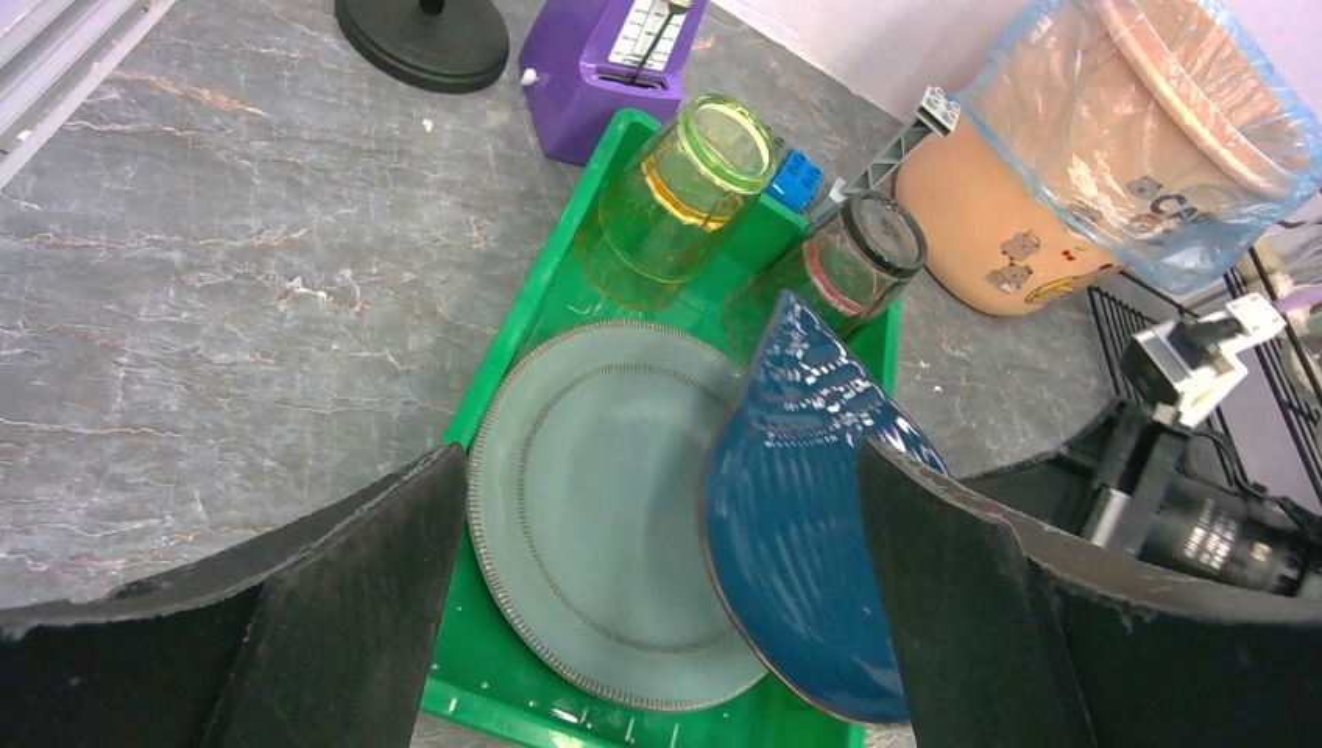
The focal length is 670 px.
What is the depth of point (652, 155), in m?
0.376
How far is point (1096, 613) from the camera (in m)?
0.067
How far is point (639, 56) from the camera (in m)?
0.442
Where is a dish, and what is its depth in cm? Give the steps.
Position in the image: (613, 404)
Opposite edges: (595, 324), (625, 703)
Size in the image = √((625 − 595)² + (703 − 324)²) = 380 px
Real size ≈ 20.5 cm
Depth = focal length × real size ÷ size in the image = 670 × 20.5 ÷ 380 = 36.1 cm
